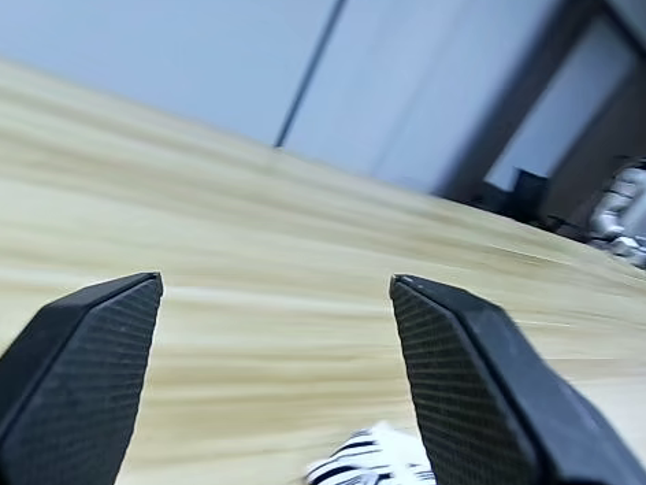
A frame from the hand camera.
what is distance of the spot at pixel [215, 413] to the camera 23.5 centimetres
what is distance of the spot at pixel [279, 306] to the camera 36.2 centimetres
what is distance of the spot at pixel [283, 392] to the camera 27.6 centimetres
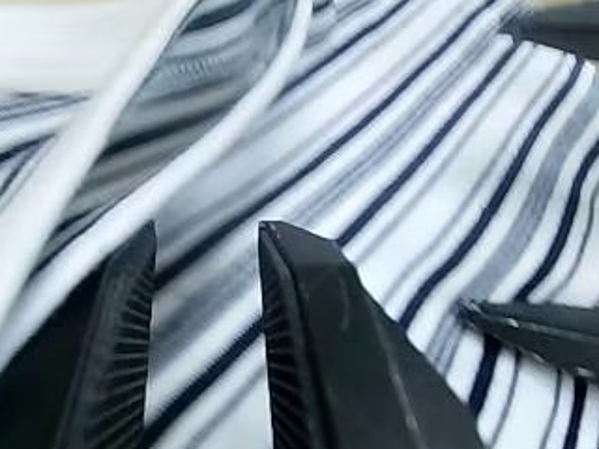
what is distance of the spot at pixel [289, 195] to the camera 14.0 centimetres
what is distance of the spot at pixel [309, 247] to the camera 8.5 centimetres
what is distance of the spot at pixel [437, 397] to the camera 6.4 centimetres
